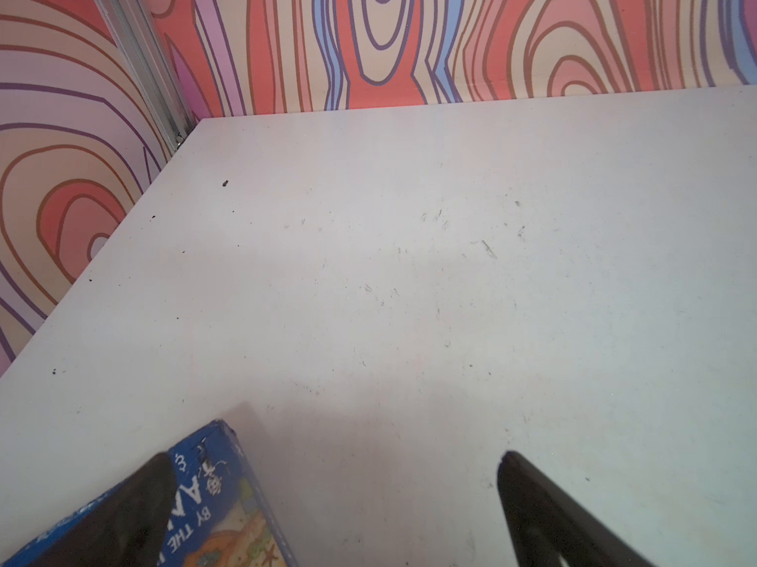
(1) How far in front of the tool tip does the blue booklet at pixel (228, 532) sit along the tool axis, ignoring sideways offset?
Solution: 0.3 inches more.
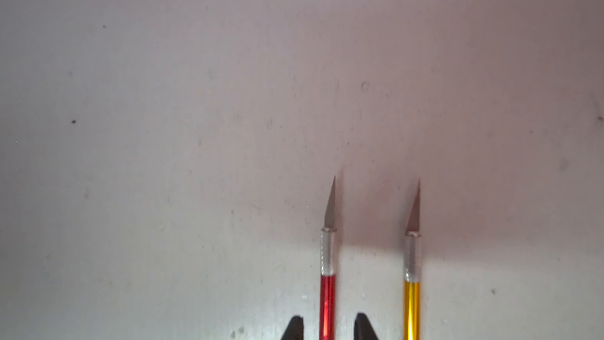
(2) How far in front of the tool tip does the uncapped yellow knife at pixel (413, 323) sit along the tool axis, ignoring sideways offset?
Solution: 0.8 inches more.
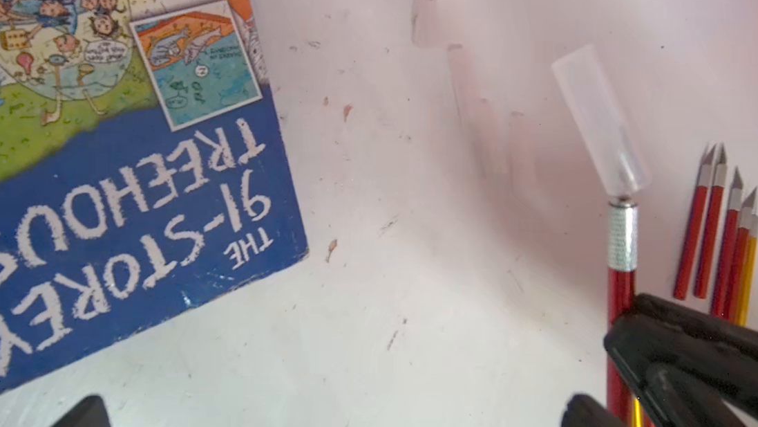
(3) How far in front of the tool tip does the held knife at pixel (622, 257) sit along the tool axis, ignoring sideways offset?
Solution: 2.1 inches more.
